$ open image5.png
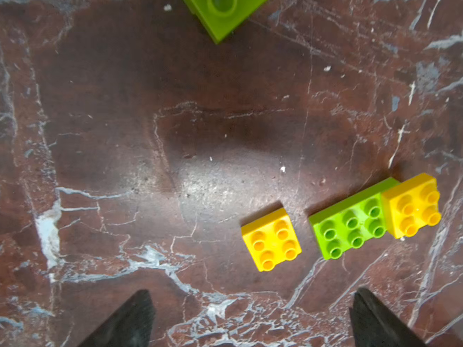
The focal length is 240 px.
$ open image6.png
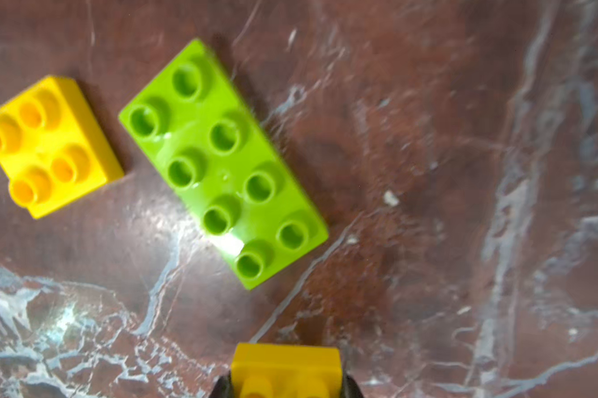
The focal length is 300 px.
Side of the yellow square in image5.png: right.
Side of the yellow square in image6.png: left.
